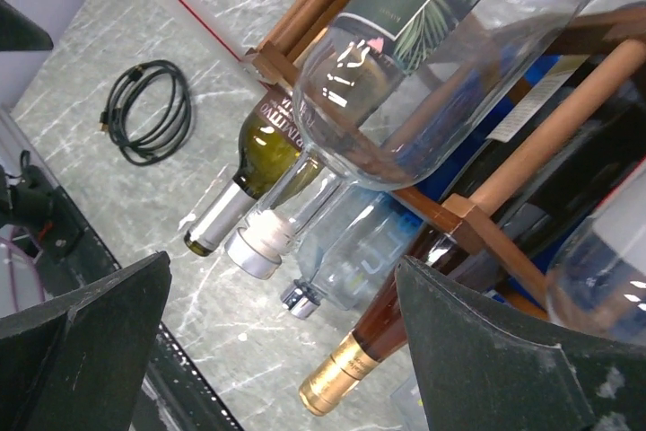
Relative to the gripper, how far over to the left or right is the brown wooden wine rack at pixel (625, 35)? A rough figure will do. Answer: 6 inches to the right
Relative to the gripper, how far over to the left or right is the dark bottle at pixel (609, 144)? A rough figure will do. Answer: 7 inches to the right
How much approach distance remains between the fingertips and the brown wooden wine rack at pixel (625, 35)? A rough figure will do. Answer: about 3 inches
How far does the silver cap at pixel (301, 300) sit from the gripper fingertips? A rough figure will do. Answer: about 9 inches
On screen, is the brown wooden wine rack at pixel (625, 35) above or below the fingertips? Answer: above
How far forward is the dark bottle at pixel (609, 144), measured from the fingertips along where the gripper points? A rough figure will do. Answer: about 3 inches
